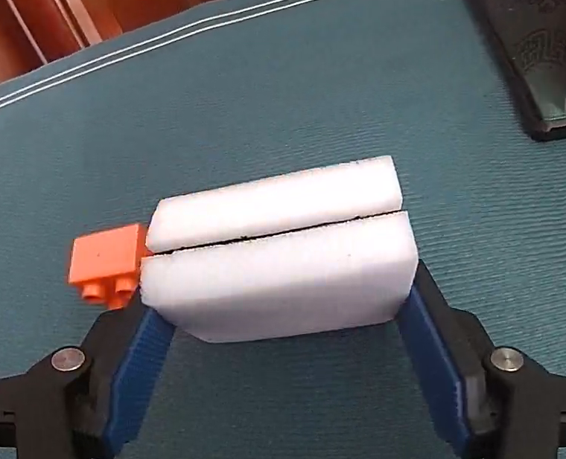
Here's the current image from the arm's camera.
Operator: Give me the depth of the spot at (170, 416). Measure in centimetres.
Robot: Approx. 15.1 cm
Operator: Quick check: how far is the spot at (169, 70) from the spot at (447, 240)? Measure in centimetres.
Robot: Approx. 22.7 cm
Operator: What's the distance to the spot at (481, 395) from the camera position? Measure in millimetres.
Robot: Approx. 72 mm
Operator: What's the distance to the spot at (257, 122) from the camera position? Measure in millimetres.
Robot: Approx. 235 mm
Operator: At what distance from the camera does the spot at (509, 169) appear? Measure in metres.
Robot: Approx. 0.169 m
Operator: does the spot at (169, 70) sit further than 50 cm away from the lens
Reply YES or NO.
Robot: NO
